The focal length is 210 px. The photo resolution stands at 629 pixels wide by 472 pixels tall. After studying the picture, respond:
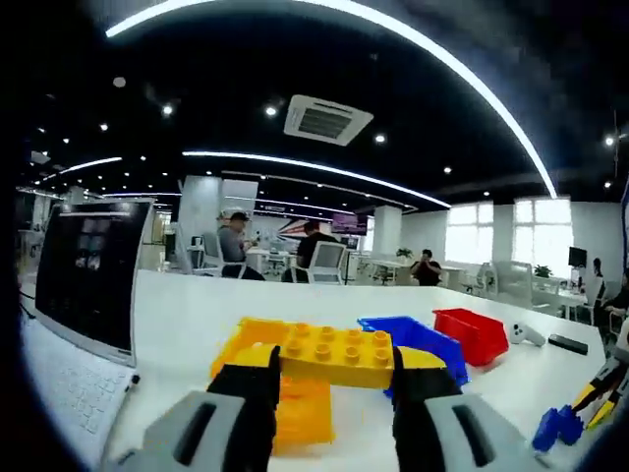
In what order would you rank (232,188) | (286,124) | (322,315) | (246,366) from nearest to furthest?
(246,366)
(322,315)
(286,124)
(232,188)

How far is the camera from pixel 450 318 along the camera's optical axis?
1.194 feet

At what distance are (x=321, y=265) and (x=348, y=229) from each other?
3.753 ft

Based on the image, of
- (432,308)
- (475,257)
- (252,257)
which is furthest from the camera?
(475,257)

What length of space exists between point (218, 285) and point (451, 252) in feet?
18.110

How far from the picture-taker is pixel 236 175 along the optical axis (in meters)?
4.322

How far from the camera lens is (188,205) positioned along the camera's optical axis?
12.735 feet

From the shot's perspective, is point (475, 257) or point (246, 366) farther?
point (475, 257)

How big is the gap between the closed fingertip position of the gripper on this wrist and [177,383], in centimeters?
24.2

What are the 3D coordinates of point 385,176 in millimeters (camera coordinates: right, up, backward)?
(1255, 1693, -4238)

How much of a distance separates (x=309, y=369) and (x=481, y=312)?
0.851 m

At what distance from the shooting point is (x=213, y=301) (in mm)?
549

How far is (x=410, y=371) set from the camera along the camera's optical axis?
76 millimetres

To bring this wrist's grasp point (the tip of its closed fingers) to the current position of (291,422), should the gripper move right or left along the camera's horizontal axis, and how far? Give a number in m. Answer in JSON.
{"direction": "left", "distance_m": 0.032}

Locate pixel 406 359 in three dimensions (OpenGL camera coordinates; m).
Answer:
(0.039, -0.053, -0.090)

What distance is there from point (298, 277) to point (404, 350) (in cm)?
244.3

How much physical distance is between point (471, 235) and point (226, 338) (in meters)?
5.534

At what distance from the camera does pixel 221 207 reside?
11.440 feet

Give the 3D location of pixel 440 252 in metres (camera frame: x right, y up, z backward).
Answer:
(3.034, 0.035, -5.055)

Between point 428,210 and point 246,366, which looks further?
point 428,210

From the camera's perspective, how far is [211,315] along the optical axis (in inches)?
17.47

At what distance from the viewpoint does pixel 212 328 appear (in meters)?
0.374

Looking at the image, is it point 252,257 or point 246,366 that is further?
point 252,257

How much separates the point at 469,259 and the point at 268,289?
511.9 centimetres

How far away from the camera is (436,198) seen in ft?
15.460

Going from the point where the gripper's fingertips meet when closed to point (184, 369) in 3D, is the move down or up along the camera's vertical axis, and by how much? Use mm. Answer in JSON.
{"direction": "down", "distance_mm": 121}

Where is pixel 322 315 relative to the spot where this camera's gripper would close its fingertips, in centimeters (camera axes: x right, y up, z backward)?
(-1.4, -12.6, -45.3)
